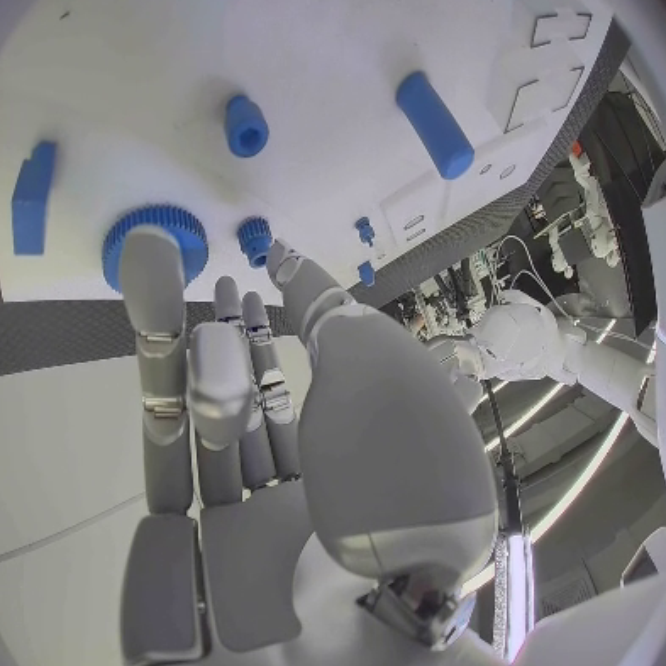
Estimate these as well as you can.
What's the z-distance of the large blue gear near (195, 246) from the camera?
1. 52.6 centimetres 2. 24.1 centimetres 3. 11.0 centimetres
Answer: 3
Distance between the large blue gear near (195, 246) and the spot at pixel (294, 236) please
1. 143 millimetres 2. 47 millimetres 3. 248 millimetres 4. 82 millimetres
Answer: 4
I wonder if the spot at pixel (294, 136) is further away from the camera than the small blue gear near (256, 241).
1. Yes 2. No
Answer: 2
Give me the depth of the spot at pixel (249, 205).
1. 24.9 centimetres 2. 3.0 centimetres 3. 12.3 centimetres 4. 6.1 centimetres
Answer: 3
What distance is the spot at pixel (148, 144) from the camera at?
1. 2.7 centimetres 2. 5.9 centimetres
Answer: 2
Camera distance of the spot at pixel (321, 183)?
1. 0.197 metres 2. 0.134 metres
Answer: 2
